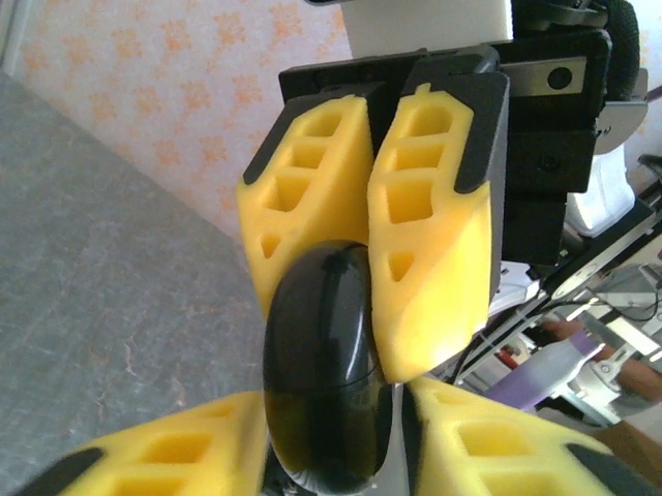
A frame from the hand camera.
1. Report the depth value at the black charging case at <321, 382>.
6.6 centimetres
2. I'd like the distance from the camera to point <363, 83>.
12.5 centimetres
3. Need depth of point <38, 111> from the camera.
66.9 centimetres
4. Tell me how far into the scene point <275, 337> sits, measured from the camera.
7.3 centimetres
